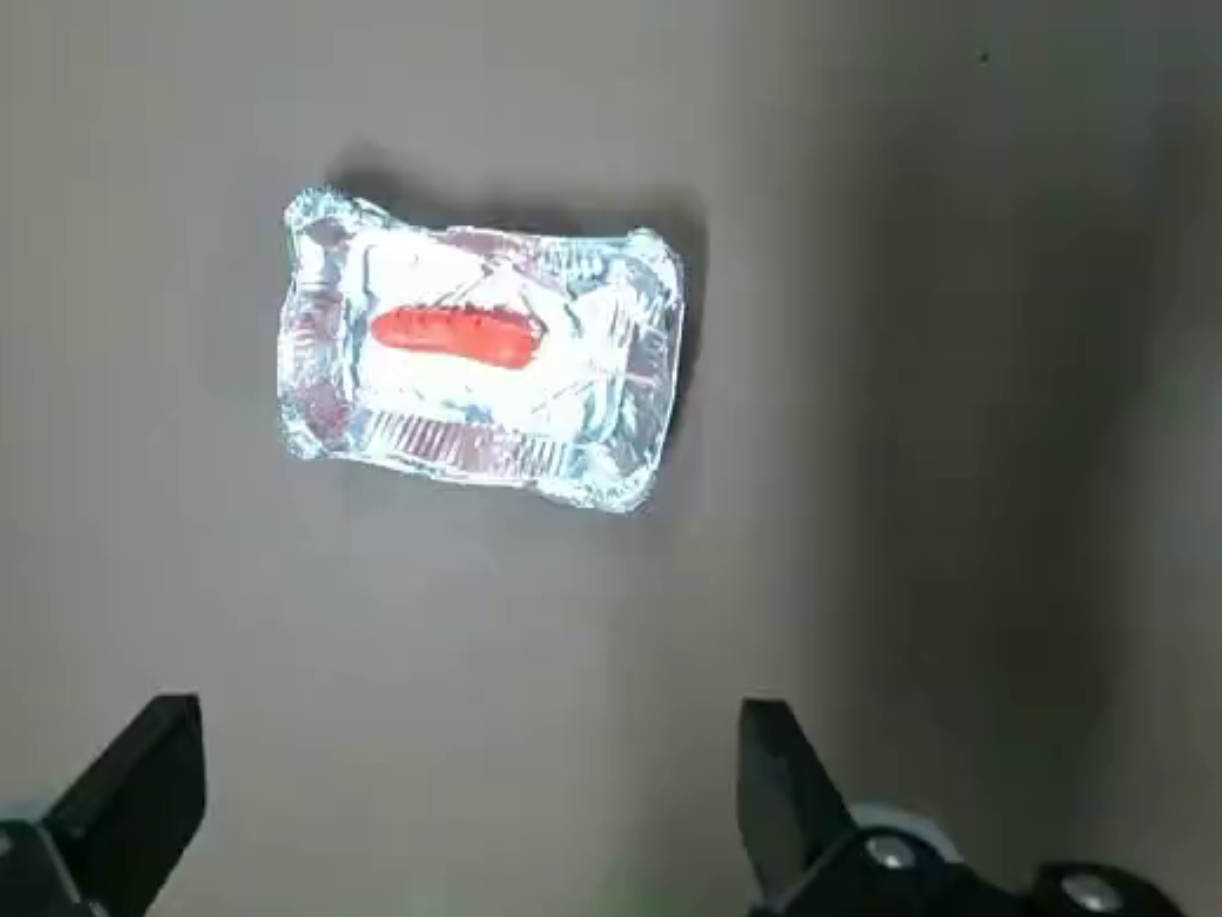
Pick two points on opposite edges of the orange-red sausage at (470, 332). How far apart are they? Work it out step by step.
True size ≈ 9.7 cm
Opposite edges: (378, 315), (538, 345)
Size in pixels = √((538 − 378)² + (345 − 315)²) = 163 px
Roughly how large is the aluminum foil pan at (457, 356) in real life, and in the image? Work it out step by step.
True size ≈ 23.0 cm
Opposite edges: (280, 324), (676, 377)
Size in pixels = √((676 − 280)² + (377 − 324)²) = 400 px
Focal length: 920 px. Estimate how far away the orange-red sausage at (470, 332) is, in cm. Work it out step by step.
Distance = focal length × true size ÷ size in pixels = 920 × 9.7 ÷ 163 = 54.7 cm
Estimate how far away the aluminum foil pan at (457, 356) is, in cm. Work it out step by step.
Distance = focal length × true size ÷ size in pixels = 920 × 23.0 ÷ 400 = 52.9 cm
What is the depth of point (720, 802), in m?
0.60
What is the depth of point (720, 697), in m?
0.59
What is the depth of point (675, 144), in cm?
51.7
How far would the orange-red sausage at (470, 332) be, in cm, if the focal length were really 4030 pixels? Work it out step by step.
Distance = focal length × true size ÷ size in pixels = 4030 × 9.7 ÷ 163 = 239.8 cm
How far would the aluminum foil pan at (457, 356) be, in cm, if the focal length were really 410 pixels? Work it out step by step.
Distance = focal length × true size ÷ size in pixels = 410 × 23.0 ÷ 400 = 23.6 cm
